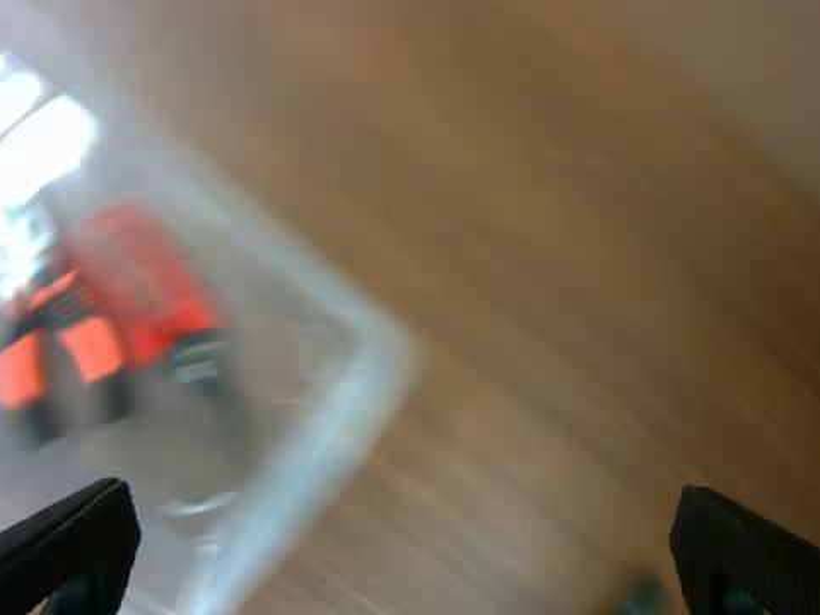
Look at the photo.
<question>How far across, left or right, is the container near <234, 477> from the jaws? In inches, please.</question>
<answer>From here, 4.4 in left.</answer>
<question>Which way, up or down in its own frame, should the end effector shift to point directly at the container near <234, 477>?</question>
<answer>The gripper should go down.</answer>
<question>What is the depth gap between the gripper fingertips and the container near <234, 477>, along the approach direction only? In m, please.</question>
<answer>0.208 m along the approach axis.</answer>
